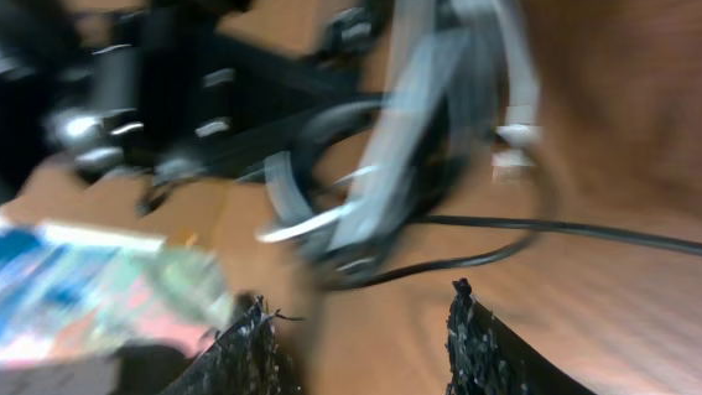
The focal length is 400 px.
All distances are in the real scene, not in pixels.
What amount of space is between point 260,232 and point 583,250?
0.508 m

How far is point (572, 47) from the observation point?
0.218 m

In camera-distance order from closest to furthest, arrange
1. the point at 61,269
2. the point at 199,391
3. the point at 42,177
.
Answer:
the point at 199,391, the point at 42,177, the point at 61,269

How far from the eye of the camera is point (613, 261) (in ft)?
0.590

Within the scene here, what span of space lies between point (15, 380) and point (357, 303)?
29.6 cm

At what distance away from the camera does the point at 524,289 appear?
216 mm

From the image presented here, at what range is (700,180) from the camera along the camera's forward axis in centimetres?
15.8

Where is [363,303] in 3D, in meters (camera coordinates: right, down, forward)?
(0.011, 0.091, 0.346)

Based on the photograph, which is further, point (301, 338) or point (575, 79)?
point (301, 338)

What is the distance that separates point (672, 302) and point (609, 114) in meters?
0.089

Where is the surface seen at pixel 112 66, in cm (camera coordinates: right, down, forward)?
(-9.1, -5.0, 15.1)

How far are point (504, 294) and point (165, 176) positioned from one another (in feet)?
0.606

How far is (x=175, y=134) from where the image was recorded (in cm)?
16.1

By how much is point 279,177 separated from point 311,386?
0.297 meters

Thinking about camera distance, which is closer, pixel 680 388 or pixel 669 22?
pixel 680 388

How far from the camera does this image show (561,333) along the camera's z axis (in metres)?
0.194

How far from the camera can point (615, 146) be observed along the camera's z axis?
0.619 feet

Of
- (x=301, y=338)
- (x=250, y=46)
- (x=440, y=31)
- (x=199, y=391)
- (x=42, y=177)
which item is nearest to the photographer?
(x=199, y=391)

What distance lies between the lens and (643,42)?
18.7 centimetres

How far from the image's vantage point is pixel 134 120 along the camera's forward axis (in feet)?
0.504

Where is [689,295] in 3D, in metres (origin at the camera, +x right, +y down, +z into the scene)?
(0.130, 0.038, 0.155)

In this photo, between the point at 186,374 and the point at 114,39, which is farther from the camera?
the point at 114,39

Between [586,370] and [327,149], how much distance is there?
152mm
